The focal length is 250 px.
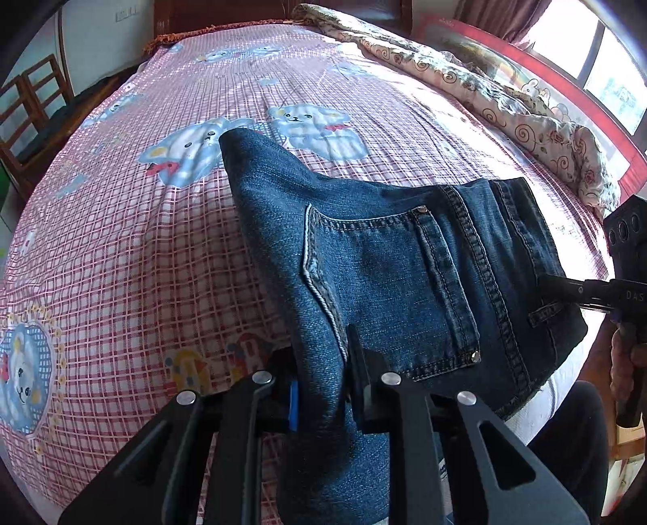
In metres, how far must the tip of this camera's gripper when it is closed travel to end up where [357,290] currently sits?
0.033

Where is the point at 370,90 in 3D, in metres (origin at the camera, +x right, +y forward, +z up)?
(0.103, 0.428, 0.395)

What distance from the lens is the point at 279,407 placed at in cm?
6.7

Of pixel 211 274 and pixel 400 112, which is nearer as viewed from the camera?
pixel 211 274

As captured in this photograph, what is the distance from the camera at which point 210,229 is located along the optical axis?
19.5 cm

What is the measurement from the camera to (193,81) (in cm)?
39.0

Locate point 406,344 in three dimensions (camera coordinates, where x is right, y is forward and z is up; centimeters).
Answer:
(4.7, 13.1, -4.1)

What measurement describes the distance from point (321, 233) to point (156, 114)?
0.427 m

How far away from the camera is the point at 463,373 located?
128mm

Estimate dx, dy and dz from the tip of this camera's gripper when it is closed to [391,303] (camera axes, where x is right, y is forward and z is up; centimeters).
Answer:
(4.1, 1.1, 1.6)

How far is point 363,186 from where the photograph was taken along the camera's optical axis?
0.180 metres

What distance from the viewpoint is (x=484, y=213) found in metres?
0.166

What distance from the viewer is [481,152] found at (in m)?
0.360

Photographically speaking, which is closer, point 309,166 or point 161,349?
point 161,349

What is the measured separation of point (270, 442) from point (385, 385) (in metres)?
0.103

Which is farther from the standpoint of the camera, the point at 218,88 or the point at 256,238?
the point at 218,88

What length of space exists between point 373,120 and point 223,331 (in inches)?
14.42

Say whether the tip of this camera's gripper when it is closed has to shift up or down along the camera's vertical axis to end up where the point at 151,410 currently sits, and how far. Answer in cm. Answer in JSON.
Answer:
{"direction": "down", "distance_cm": 6.0}

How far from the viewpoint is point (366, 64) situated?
57.6cm

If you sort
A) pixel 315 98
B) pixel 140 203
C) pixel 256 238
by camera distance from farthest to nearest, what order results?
pixel 315 98, pixel 140 203, pixel 256 238

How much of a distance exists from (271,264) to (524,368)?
18.8 cm

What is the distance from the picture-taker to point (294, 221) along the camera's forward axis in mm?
121

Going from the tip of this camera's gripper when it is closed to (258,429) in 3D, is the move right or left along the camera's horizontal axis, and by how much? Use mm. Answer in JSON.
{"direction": "left", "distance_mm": 18}

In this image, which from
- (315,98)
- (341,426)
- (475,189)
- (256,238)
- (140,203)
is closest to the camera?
(341,426)

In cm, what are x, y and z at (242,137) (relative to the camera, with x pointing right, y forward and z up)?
(-4.9, 13.0, 8.2)

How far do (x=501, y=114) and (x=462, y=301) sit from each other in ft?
2.100

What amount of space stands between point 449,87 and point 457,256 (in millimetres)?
693
